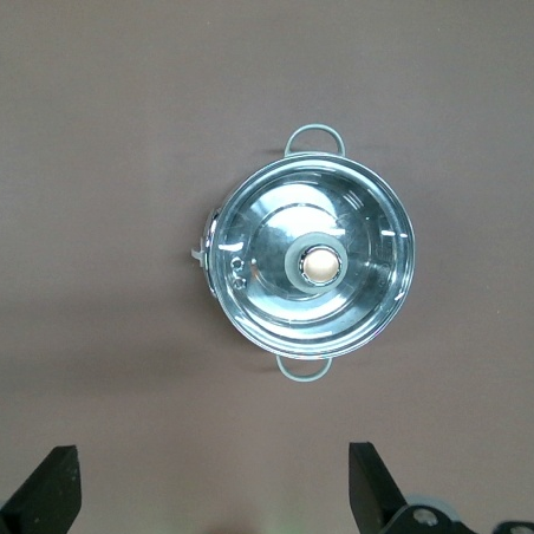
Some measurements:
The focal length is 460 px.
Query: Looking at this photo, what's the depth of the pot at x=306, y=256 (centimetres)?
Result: ~48.3 centimetres.
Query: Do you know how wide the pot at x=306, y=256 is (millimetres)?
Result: ~239 millimetres.
